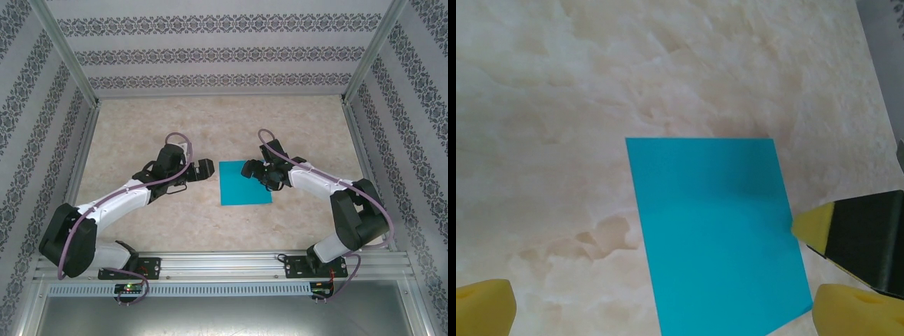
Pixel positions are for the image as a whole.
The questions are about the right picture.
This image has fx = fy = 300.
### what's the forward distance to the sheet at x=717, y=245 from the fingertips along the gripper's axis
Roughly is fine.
In the gripper's forward direction, the gap from the tips to the sheet at x=717, y=245 measures 6 in.

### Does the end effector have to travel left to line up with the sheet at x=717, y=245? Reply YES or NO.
NO

